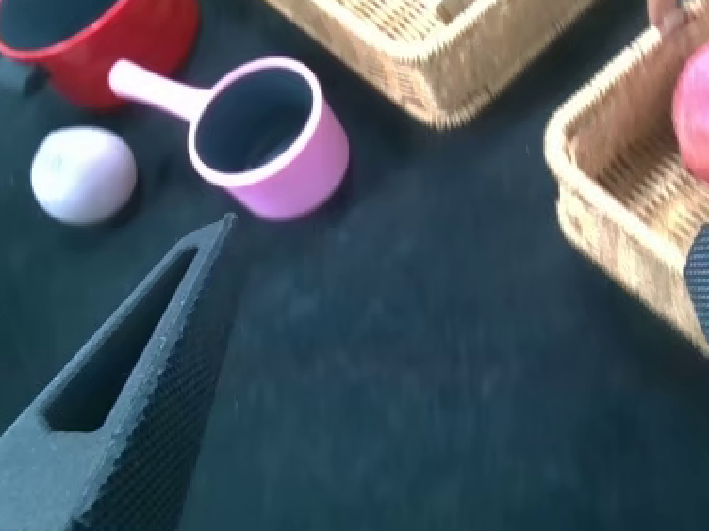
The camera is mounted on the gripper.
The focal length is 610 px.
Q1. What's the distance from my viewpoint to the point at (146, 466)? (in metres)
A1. 0.085 metres.

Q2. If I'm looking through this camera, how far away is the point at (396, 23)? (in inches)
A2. 17.0 inches.

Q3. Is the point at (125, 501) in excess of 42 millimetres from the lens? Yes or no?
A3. Yes.

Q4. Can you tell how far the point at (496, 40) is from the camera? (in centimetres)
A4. 35.0 centimetres.

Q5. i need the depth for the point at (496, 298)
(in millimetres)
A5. 326 millimetres.

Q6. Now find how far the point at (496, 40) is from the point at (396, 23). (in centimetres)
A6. 10.6 centimetres.

